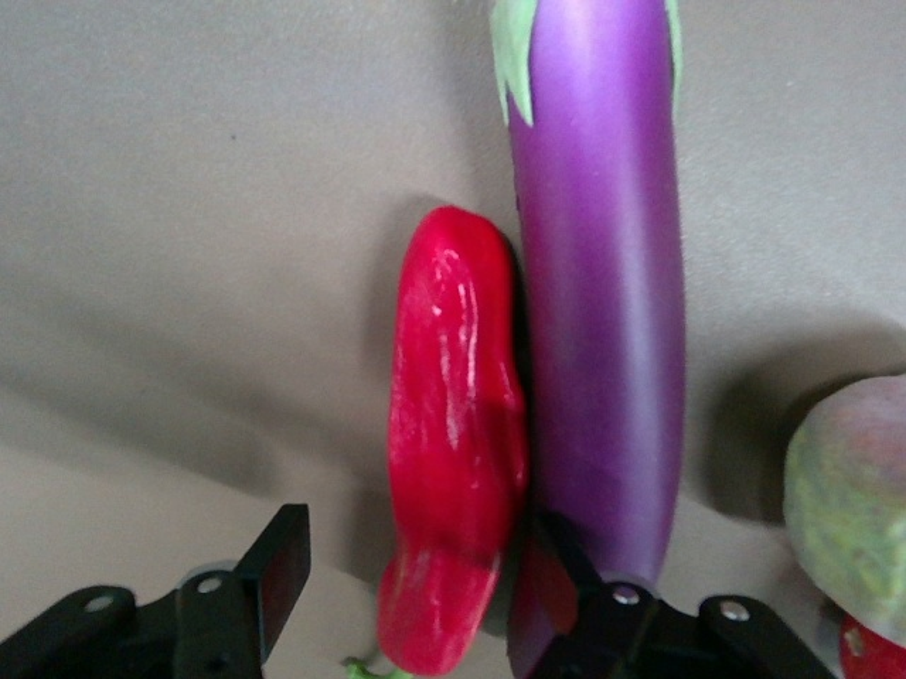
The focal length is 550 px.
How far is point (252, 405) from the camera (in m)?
0.17
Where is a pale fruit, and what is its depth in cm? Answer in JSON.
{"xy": [850, 509], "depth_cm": 14.1}
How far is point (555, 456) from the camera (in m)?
0.14
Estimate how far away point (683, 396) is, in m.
0.13
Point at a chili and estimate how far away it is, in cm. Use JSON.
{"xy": [453, 423], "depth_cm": 13.1}
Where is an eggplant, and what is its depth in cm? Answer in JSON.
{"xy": [600, 283], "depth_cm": 11.8}
